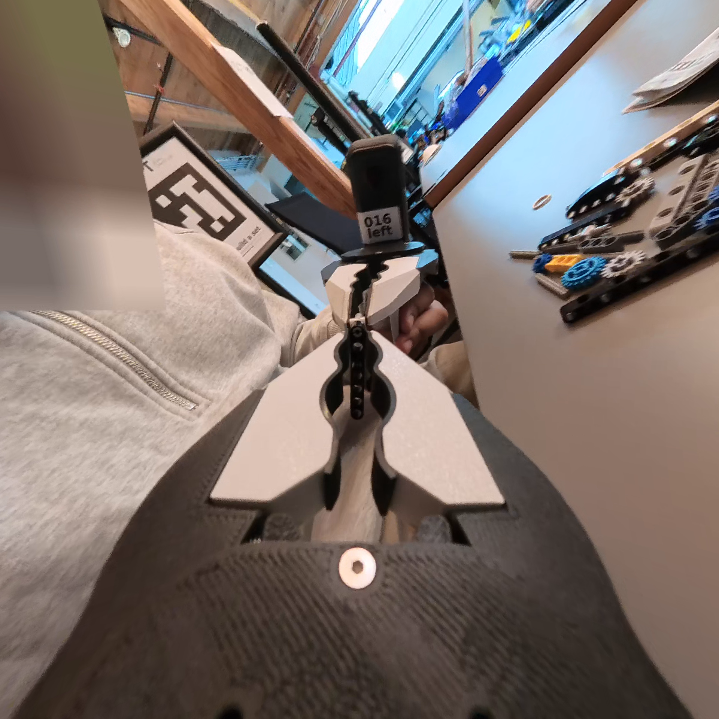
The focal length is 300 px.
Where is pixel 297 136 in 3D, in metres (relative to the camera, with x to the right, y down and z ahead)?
(-0.338, -1.216, 1.644)

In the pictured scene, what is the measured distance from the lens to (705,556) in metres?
0.075

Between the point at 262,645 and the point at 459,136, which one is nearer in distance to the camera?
the point at 262,645

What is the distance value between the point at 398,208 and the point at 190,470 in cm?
25.9

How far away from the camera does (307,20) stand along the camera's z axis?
4.477 metres

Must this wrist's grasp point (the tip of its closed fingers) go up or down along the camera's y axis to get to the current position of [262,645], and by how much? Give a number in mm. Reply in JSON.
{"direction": "down", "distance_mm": 54}

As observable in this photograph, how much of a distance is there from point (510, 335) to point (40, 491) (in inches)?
10.58

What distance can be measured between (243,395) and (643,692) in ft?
0.773

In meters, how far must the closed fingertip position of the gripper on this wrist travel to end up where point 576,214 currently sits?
0.194

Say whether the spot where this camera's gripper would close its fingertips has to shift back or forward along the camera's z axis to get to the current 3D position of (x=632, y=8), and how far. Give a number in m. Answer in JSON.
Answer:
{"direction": "forward", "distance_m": 0.339}

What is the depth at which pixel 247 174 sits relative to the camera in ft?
16.093

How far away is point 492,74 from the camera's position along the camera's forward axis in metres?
1.541

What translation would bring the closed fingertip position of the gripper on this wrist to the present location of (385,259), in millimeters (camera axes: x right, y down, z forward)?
(22, -67, 94)

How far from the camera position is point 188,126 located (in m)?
3.656

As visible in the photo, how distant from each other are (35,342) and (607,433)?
11.78 inches

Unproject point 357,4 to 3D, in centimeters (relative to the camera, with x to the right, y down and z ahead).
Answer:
(-2.5, -518.5, 440.8)

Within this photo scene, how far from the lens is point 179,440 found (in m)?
0.209

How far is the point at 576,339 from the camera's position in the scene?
14.9 cm

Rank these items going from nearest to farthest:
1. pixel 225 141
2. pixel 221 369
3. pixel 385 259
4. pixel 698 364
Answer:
pixel 698 364
pixel 385 259
pixel 221 369
pixel 225 141

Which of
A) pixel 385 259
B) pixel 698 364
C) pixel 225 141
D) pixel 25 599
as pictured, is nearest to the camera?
pixel 698 364

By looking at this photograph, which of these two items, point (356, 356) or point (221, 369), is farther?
point (221, 369)

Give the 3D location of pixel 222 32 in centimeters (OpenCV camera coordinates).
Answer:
(-151.7, -362.6, 334.4)

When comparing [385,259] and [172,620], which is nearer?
[172,620]

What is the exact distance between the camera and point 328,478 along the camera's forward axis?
70 millimetres

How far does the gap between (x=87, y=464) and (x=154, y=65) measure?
4.658 metres

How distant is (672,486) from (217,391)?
0.894 ft

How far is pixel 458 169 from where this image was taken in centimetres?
67.4
